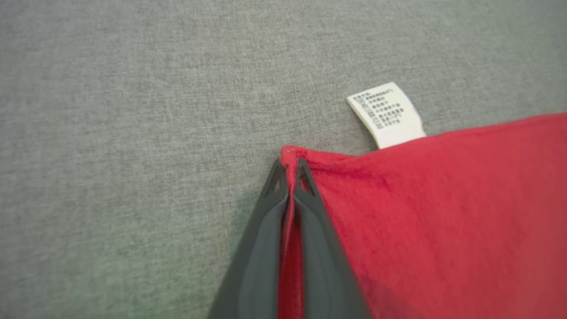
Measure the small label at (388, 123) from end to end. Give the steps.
Real size ≈ 2.9 cm
Edges: (376, 86), (395, 144)
Size in the image = sqrt((395 - 376)^2 + (144 - 86)^2) = 61 px
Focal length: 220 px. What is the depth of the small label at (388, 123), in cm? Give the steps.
Distance = focal length * real size / size in the image = 220 * 2.9 / 61 = 10.5 cm
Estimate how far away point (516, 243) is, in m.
0.088
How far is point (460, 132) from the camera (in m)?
0.102
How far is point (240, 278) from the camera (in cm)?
5.5
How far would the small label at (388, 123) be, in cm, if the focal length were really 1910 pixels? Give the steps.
Distance = focal length * real size / size in the image = 1910 * 2.9 / 61 = 90.8 cm
